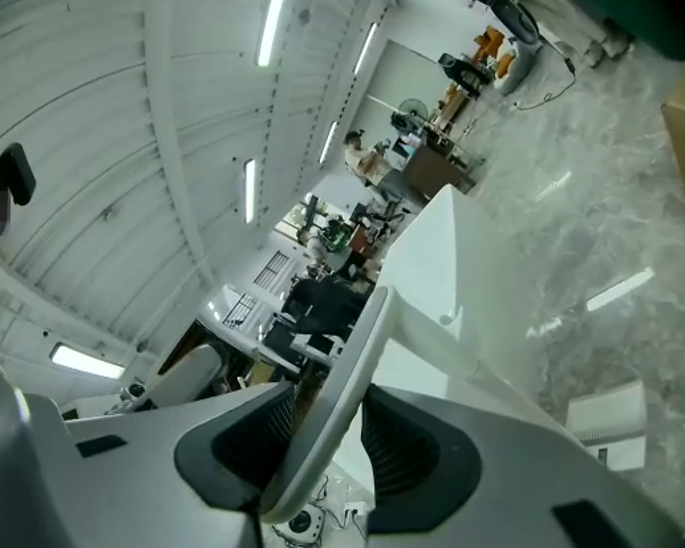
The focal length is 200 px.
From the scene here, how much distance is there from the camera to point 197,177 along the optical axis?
2019 millimetres

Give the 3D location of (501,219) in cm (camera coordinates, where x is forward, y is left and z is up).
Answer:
(129.8, -118.7, 41.7)

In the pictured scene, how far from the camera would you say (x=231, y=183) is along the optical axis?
276.9 cm

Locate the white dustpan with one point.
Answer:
(355,345)

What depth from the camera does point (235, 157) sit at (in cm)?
249.4

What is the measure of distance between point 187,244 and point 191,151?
4.492ft

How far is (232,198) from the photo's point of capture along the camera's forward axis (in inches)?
118.60

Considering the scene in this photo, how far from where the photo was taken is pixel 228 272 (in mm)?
3761

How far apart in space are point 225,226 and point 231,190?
68.1 centimetres

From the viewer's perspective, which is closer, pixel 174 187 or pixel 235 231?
pixel 174 187

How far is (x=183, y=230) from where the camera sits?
2.215 metres

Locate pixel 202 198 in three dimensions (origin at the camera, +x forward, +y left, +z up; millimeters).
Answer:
(2313, 1894, 1074)

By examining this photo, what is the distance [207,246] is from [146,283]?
3.988 feet

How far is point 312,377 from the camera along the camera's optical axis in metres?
3.144

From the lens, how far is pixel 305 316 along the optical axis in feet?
4.323

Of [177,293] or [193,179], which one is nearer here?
[193,179]

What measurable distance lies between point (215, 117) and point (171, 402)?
2835 millimetres

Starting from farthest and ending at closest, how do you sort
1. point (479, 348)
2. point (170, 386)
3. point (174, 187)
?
point (174, 187) → point (479, 348) → point (170, 386)
